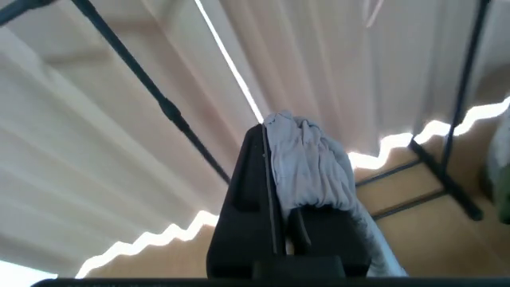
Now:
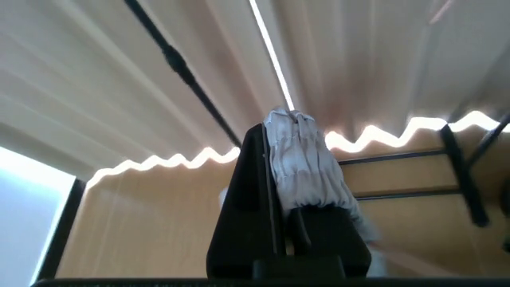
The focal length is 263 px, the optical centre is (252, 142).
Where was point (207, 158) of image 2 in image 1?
[202, 224]
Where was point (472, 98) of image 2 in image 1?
[423, 110]
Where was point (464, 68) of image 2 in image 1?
[408, 86]
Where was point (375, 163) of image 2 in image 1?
[364, 186]
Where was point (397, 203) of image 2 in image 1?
[396, 218]
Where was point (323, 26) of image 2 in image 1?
[288, 71]
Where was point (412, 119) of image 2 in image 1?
[383, 139]
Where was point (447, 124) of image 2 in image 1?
[413, 138]
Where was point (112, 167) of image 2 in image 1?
[101, 254]
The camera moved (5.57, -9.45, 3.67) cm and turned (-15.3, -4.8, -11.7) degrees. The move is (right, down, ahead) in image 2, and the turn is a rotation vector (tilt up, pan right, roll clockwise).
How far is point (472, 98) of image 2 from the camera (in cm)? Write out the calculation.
Same point in image 1: (423, 110)
Lens distortion: small
With the camera's turn undone = (423, 110) rotated by (15.3, 4.8, 11.7) degrees = (478, 74)
Disparity in y = 74 − 98 = -24 px
Pixels from centre = 74 − 142 = -68 px
Depth = (focal length × move down − pixels from centre × move ahead) / disparity = (263 × (-9.45) − (-68) × 3.67) / (-24) = (-2485.35 − (-249.56)) / (-24) = -2235.79 / (-24) = 93.2 cm
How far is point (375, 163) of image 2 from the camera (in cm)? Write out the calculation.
Same point in image 1: (364, 186)
Lens distortion: small
With the camera's turn undone = (364, 186) rotated by (15.3, 4.8, 11.7) degrees = (384, 141)
Disparity in y = 141 − 163 = -22 px
Pixels from centre = 141 − 142 = -1 px
Depth = (focal length × move down − pixels from centre × move ahead) / disparity = (263 × (-9.45) − (-1) × 3.67) / (-22) = (-2485.35 − (-3.67)) / (-22) = -2481.68 / (-22) = 112.8 cm
